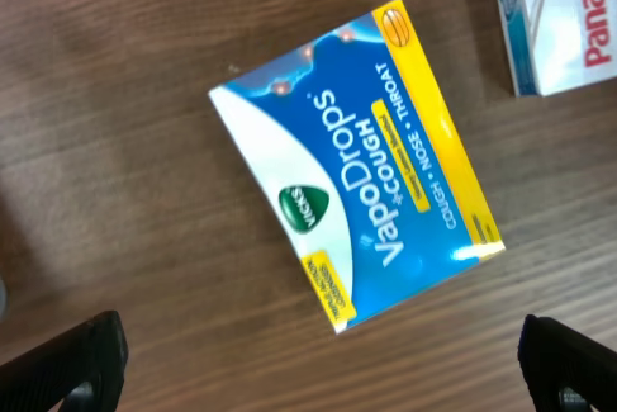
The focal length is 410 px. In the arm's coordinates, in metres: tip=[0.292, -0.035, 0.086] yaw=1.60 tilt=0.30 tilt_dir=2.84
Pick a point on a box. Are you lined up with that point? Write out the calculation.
Box: pixel (335, 114)
Going straight down, the gripper lands at: (316, 245)
Error right in the image ≈ 0.007 m
Error up in the image ≈ 0.051 m
Image right, in the arm's axes = (cos(yaw), sin(yaw)) = (cos(1.60), sin(1.60)) = (-0.029, 1.000)
Image up, in the arm's axes = (-sin(yaw), cos(yaw)) = (-1.000, -0.029)
Move = error right × image right + error up × image up = 0.007 × (-0.029, 1.000) + 0.051 × (-1.000, -0.029) = (-0.051, 0.006) m
Goal = tip + move = (0.292, -0.035) + (-0.051, 0.006) = (0.241, -0.029) m
Length of the move = √((-0.051)² + 0.006²) = 0.051 m
Lined up (within 0.02 m)? 0.051 ≥ 0.02, so no
